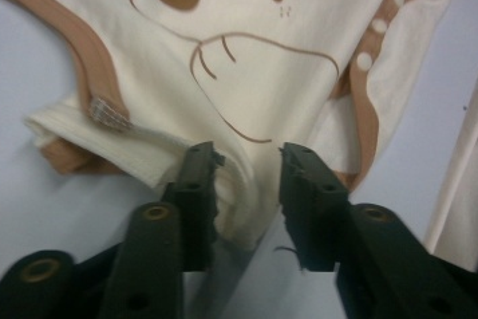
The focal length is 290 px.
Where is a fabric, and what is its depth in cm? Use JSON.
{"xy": [251, 74], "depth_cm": 13.7}
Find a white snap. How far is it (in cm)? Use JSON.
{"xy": [363, 58], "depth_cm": 14.4}
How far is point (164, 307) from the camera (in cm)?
4.6
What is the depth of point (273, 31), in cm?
14.8
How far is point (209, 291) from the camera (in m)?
0.104
